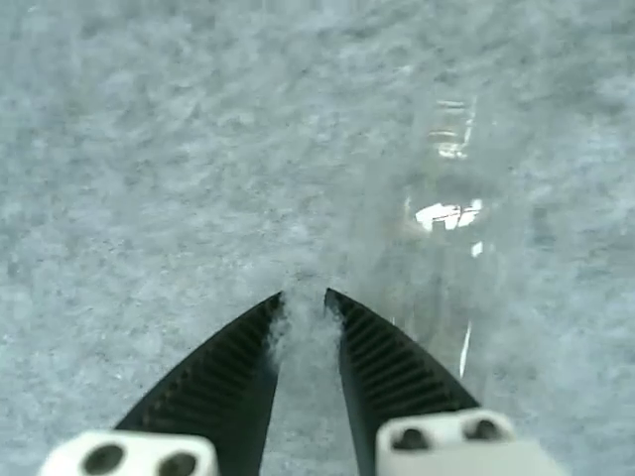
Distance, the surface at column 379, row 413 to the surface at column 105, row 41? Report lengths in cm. 11.2 centimetres
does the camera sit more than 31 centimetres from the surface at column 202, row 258 no
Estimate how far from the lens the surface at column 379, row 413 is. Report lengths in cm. 8.8 centimetres
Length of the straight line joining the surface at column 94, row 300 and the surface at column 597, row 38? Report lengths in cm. 16.5 centimetres
